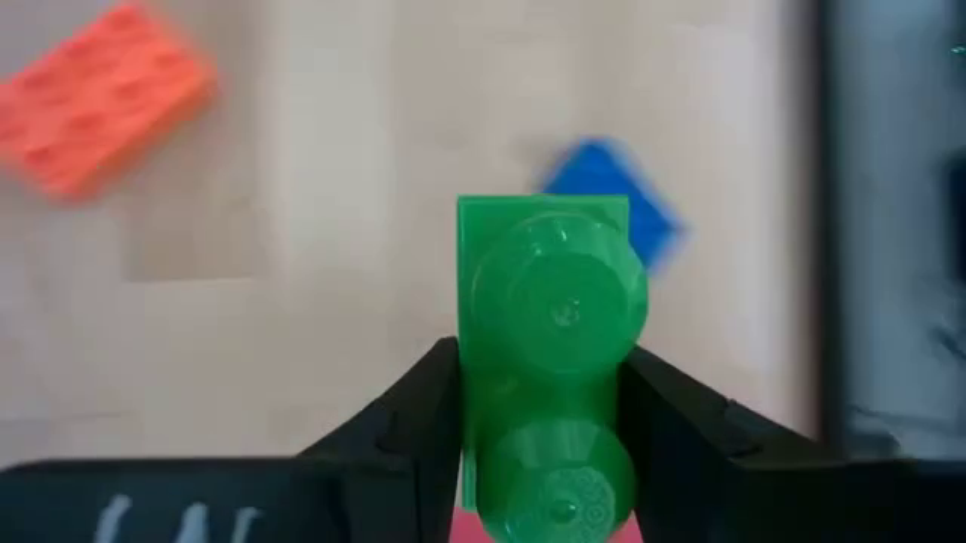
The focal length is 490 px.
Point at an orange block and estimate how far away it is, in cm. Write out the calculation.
Pixel: (123, 82)
Edges: (15, 165), (175, 36)
Span in the image = sqrt((175 - 15)**2 + (165 - 36)**2) = 206 px
Real span ~ 6.3 cm
Depth = focal length * real span / span in the image = 490 * 6.3 / 206 = 15.0 cm
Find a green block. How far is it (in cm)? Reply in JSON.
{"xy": [551, 272], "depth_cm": 7.4}
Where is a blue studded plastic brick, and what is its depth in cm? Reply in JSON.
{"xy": [592, 172], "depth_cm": 22.0}
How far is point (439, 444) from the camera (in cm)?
7.3
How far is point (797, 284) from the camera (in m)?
0.291
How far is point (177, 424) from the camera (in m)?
0.176
